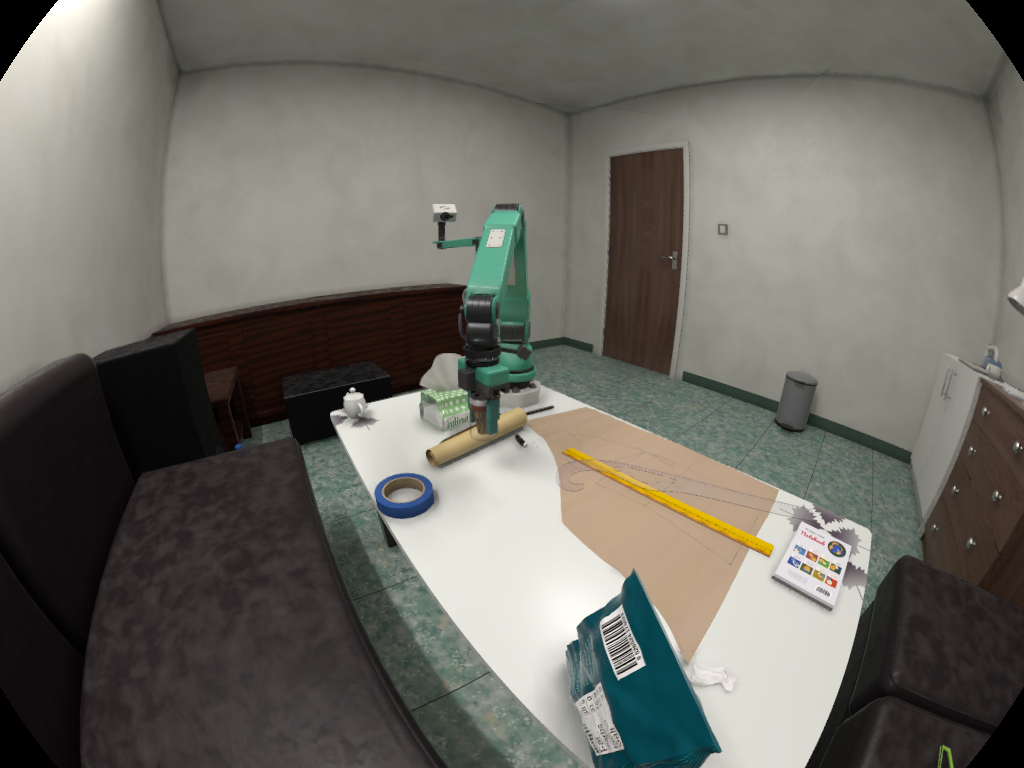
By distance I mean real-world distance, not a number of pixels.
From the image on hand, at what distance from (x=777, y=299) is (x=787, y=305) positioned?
8.8 centimetres

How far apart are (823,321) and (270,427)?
372.5cm

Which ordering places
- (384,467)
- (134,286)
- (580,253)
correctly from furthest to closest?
(580,253)
(134,286)
(384,467)

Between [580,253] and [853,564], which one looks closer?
[853,564]

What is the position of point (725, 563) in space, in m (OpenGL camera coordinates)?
(0.347, -0.292, -0.460)

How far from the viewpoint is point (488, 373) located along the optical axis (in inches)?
24.08

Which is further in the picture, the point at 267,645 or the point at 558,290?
the point at 558,290

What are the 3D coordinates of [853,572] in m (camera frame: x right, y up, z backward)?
(0.601, -0.331, -0.360)

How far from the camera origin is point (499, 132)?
2.705 meters

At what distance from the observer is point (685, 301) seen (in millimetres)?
2664

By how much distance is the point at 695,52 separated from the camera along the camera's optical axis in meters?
1.486

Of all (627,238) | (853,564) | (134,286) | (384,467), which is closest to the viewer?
(853,564)

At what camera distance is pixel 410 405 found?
3.481ft

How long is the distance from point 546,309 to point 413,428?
9.634 feet

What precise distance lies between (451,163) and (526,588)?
9.969ft

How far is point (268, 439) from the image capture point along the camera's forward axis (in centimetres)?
176.3

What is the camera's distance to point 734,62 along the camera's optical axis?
4.750 feet

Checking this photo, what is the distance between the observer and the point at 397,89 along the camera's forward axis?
2057mm

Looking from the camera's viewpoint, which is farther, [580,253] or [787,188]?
[580,253]

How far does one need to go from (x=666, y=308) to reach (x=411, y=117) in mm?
2647

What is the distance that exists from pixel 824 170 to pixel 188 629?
3424 millimetres

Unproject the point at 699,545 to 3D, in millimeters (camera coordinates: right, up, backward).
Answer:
(318, -274, -508)

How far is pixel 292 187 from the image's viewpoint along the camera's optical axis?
1.910 meters
